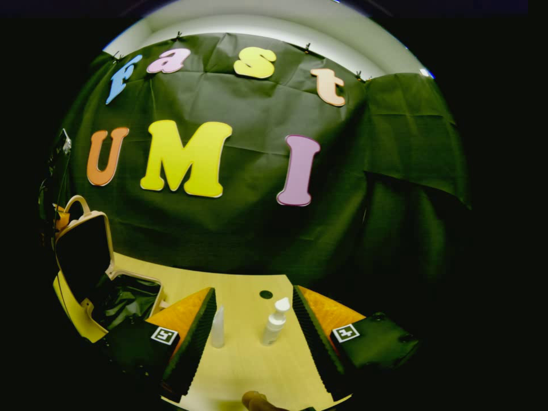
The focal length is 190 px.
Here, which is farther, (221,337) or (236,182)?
(236,182)

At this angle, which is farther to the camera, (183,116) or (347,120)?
(347,120)

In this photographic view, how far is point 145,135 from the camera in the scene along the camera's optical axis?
0.602m

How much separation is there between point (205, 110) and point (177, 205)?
1.503 feet

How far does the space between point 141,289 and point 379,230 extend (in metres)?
1.128

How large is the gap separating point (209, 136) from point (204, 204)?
31.0 cm

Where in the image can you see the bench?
[254, 365]

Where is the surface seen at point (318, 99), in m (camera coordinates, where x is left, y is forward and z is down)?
(-0.232, 0.763, -0.586)

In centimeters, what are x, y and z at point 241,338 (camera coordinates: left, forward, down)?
(8.0, 39.4, 42.3)

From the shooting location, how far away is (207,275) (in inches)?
27.57

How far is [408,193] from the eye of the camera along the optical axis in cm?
80.9

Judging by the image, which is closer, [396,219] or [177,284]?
[177,284]

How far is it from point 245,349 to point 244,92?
1.041 meters

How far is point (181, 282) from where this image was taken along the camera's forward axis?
0.595 meters

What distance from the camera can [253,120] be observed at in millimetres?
698

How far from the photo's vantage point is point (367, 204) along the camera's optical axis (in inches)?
38.52

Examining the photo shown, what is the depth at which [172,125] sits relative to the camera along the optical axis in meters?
0.615

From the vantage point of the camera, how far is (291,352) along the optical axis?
1.209 ft
